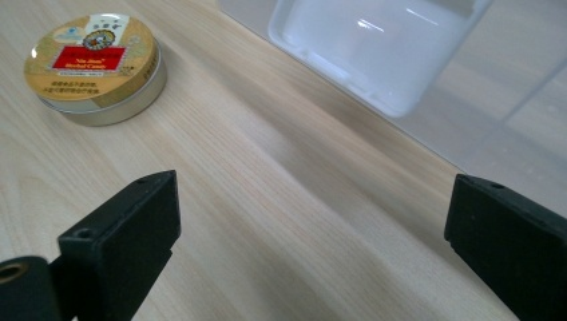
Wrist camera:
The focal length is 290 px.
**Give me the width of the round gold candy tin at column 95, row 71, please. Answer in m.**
0.066 meters

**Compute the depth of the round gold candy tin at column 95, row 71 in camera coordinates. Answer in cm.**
15.6 centimeters

